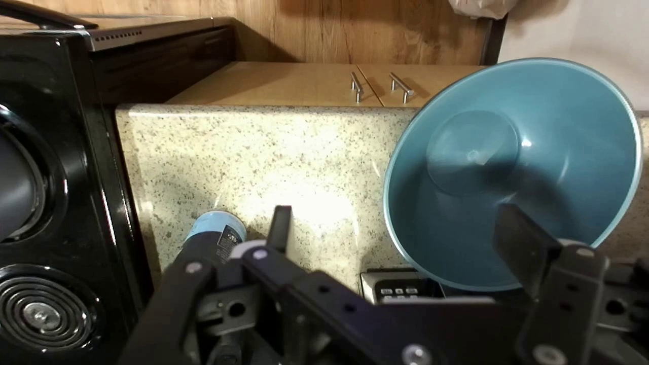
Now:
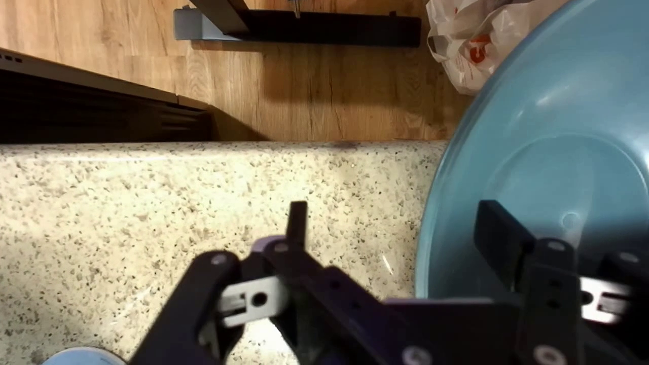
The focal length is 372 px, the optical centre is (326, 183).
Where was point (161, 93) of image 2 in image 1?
[204, 21]
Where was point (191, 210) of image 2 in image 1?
[273, 144]
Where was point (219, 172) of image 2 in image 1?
[288, 124]
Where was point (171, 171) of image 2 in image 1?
[262, 123]
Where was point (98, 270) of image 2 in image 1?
[224, 173]
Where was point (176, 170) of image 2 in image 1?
[265, 123]
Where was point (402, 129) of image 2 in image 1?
[402, 45]
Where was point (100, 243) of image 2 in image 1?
[225, 160]
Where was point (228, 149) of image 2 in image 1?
[292, 112]
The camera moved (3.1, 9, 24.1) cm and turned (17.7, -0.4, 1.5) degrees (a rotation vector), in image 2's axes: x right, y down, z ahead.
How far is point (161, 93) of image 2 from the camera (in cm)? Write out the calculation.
Match in image 1: (204, 21)
Lens distortion: small
Corrected for the turn = (204, 21) rotated by (-17.7, 0.4, -1.5) degrees = (214, 148)
Disparity in y = 148 - 93 = 55 px
Pixels from centre = 148 - 183 = -35 px
Depth = (focal length * move down - pixels from centre * move ahead) / disparity = (372 * 9 - (-35) * 24.1) / 55 = (3348 - (-843.5)) / 55 = 4191.5 / 55 = 76.2 cm
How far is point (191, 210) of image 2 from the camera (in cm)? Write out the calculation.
Match in image 1: (273, 144)
Lens distortion: small
Corrected for the turn = (273, 144) rotated by (-17.7, 0.4, -1.5) degrees = (275, 262)
Disparity in x = 275 - 191 = 84 px
Pixels from centre = 275 - 326 = -51 px
Depth = (focal length * move right - pixels from centre * move ahead) / disparity = (372 * 3.1 - (-51) * 24.1) / 84 = (1153.2 - (-1229.1)) / 84 = 2382.3 / 84 = 28.4 cm
